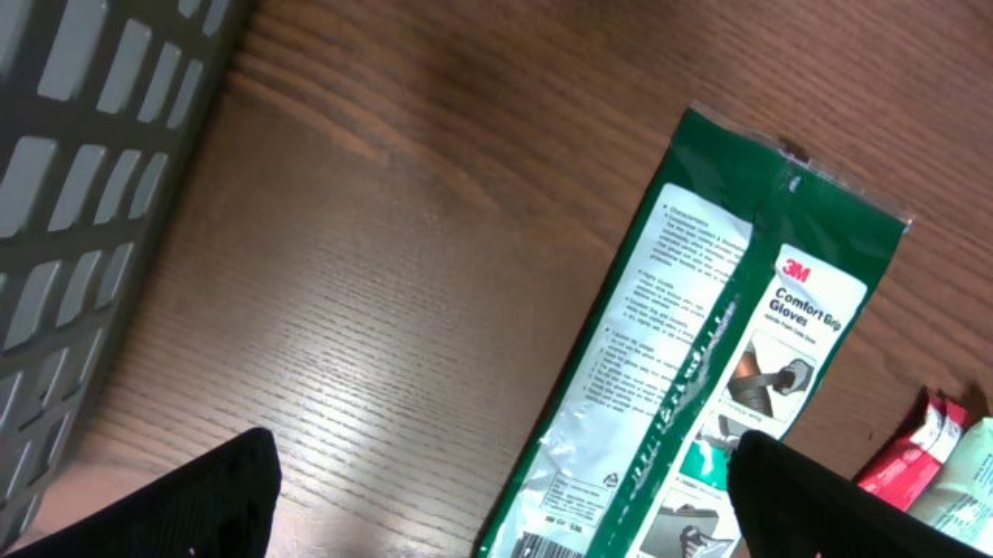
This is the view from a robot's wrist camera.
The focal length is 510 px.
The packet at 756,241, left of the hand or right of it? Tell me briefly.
The answer is right.
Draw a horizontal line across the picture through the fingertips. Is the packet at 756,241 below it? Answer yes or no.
No.
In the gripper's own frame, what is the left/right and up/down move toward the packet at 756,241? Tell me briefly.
Go 13.0 cm right and 2.2 cm down.
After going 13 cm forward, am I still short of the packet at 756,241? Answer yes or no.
Yes
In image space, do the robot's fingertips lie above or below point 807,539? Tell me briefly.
The robot's fingertips appear above point 807,539 in the photo.
